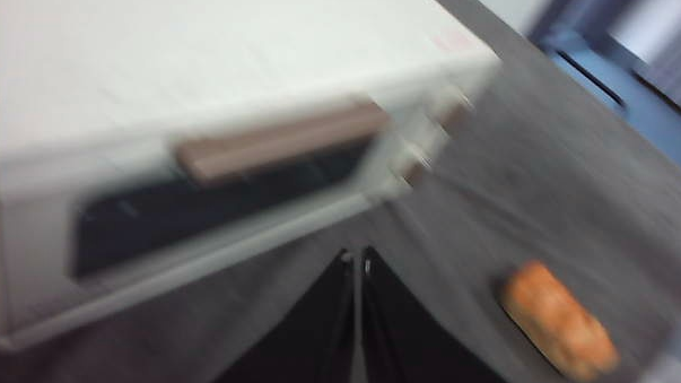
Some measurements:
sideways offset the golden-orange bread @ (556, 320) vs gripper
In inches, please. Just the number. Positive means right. +7.0
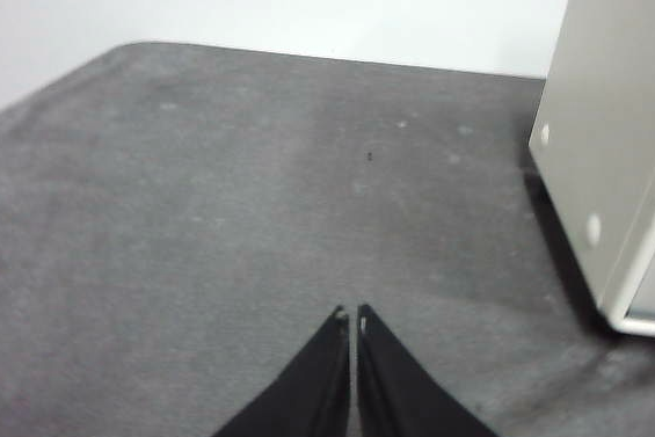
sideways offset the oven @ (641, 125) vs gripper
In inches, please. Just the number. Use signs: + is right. +5.5
